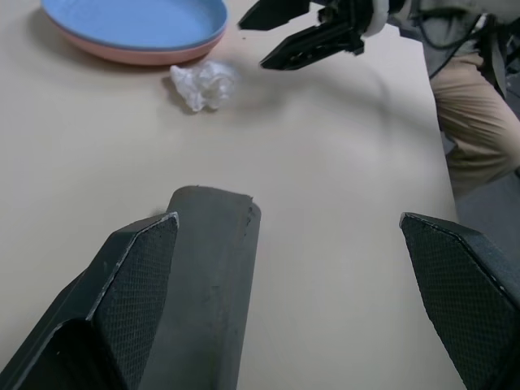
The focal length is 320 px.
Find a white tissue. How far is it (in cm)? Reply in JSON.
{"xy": [206, 84], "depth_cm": 29.8}
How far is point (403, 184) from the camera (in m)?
0.287
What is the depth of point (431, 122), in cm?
36.3
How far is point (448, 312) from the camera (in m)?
0.077
